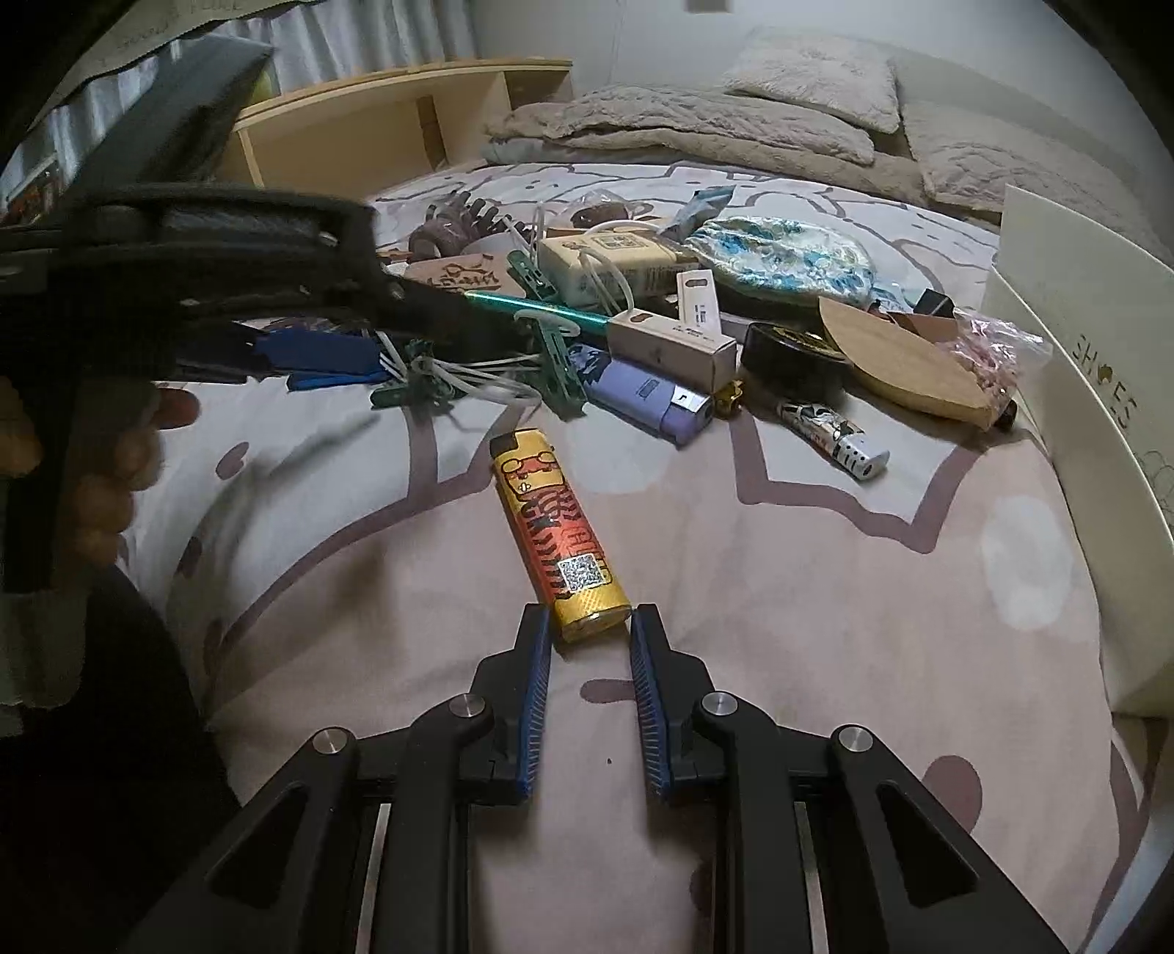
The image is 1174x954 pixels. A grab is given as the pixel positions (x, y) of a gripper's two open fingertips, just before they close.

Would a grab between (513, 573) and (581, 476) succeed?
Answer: No

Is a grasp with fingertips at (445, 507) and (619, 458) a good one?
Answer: Yes

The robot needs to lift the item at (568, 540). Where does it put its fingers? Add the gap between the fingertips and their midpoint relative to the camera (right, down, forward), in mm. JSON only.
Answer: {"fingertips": [[485, 546], [612, 496]], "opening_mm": 43, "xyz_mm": [-13, 5, 140]}

